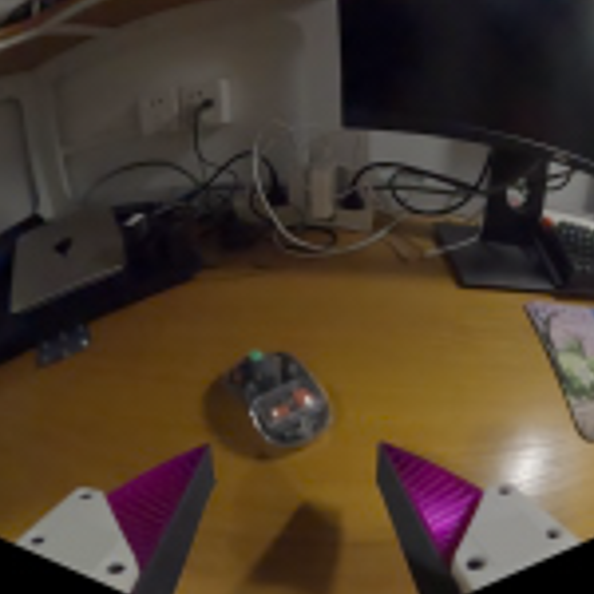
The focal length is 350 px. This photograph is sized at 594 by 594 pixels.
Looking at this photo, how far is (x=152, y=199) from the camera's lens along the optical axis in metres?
0.668

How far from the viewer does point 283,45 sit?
48.5cm

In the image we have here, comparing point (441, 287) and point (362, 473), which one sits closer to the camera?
point (362, 473)

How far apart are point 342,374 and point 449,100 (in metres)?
0.308

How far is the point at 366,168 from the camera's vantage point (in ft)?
1.649

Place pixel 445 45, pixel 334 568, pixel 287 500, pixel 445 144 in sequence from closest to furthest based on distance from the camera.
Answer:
pixel 334 568, pixel 287 500, pixel 445 45, pixel 445 144

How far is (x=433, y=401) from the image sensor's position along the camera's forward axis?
0.863 feet

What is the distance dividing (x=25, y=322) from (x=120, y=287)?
134 millimetres

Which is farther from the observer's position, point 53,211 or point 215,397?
point 53,211

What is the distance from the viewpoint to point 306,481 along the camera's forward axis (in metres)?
0.212

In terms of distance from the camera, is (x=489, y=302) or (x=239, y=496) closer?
(x=239, y=496)

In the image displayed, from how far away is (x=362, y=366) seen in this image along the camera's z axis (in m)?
0.302

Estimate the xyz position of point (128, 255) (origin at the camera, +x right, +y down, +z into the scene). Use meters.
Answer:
(-0.211, -0.055, 0.399)

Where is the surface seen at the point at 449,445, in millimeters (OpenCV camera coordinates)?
(116, 110, 227)

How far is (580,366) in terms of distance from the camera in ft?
0.892

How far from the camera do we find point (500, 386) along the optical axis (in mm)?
269

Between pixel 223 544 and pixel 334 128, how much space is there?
607 mm

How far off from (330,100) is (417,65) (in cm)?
27.3

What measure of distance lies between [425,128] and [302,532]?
386 mm

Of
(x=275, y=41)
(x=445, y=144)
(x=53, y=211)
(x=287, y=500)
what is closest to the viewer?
(x=287, y=500)

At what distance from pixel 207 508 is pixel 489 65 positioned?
48.8cm

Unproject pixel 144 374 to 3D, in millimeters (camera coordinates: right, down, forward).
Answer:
(-144, 71, 299)

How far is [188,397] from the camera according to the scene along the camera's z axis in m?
0.277
